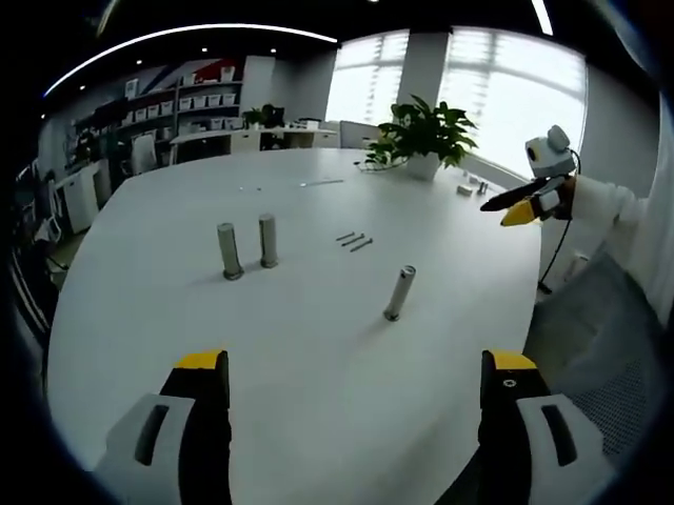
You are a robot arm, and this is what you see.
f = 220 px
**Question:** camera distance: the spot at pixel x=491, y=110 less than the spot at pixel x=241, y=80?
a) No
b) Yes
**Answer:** b

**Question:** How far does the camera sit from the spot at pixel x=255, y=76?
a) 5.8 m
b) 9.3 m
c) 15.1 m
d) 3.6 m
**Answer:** d

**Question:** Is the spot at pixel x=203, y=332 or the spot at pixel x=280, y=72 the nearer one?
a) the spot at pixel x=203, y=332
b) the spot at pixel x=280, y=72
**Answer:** a

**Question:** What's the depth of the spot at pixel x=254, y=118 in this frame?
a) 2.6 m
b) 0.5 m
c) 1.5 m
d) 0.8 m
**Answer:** a

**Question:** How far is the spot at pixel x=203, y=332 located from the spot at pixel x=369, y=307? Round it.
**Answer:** 0.2 m

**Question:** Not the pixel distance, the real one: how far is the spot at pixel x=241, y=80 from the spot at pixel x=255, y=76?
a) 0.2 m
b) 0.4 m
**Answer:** b

